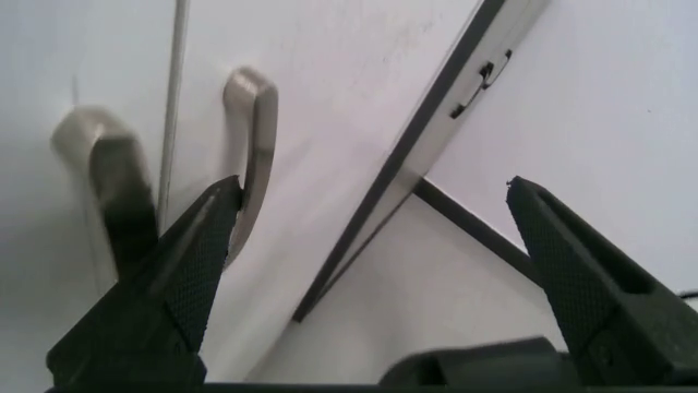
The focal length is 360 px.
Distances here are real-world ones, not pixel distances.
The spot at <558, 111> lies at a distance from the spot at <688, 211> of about 390 mm.
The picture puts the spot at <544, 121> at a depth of 895 mm.
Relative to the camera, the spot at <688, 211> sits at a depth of 845 mm.
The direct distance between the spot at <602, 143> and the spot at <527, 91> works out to 225 mm.
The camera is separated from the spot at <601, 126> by 845 mm.
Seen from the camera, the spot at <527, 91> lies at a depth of 868 mm.
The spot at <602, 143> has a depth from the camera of 862 mm.
